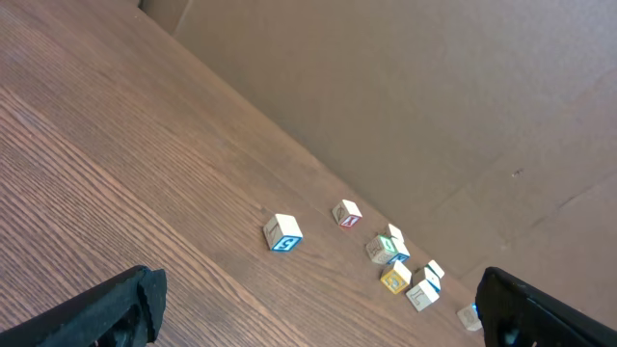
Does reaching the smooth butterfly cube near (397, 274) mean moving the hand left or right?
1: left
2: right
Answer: 2
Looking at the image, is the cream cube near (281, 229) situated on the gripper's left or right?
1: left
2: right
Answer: 1
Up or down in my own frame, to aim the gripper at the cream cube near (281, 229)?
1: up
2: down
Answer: 2
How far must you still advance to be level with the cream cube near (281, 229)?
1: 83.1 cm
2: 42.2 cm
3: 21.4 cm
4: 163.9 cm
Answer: 3
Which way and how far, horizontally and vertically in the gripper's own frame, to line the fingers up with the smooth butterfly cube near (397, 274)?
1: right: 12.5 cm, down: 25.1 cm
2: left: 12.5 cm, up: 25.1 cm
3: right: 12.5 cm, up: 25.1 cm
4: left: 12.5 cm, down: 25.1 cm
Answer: 1
